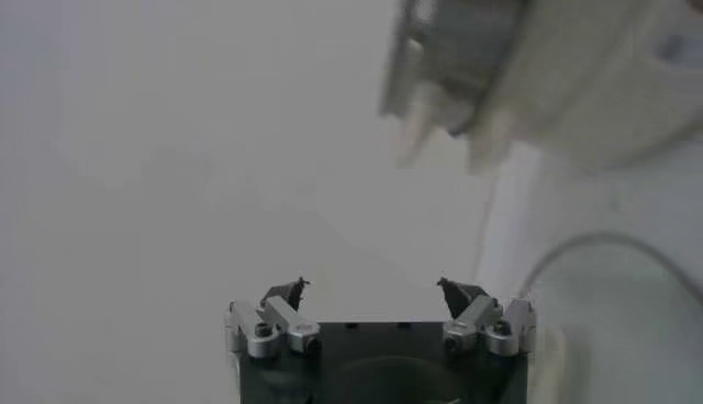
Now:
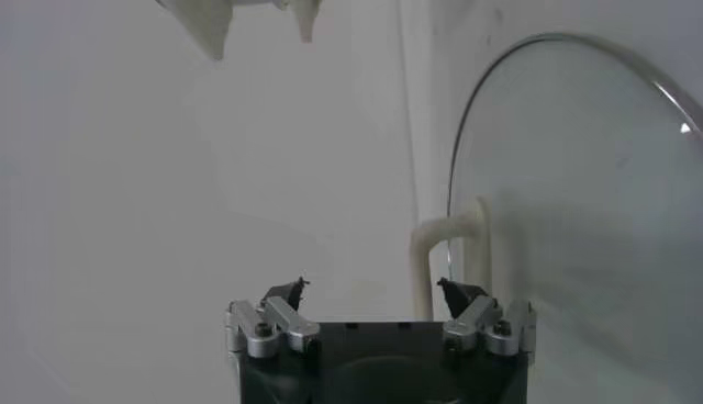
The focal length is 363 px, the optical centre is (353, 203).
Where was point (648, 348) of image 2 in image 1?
out of view
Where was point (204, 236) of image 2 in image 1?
[293, 249]
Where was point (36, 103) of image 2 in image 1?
[201, 107]
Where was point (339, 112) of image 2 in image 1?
[431, 180]
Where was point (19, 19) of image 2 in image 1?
[211, 40]
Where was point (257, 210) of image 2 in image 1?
[341, 240]
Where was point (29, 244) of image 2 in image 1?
[160, 213]
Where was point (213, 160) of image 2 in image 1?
[319, 190]
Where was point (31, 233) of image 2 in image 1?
[165, 205]
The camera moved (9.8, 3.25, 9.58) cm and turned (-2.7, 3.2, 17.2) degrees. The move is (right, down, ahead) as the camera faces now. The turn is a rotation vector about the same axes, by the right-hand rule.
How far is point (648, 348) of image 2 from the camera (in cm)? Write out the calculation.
Match in image 1: out of view, so can't triangulate
Depth ~ 13.6 cm
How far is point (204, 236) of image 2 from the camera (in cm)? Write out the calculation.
Match in image 1: (293, 249)
Lens distortion: small
Corrected for the turn = (293, 249) rotated by (2.7, -3.2, -17.2) degrees = (287, 251)
Disparity in x = 287 - 204 = 83 px
Pixels from centre = 287 - 353 = -66 px
Depth = (focal length * move right - pixels from centre * move ahead) / disparity = (363 * 9.8 - (-66) * 9.58) / 83 = (3557.4 - (-632.28)) / 83 = 4189.68 / 83 = 50.5 cm
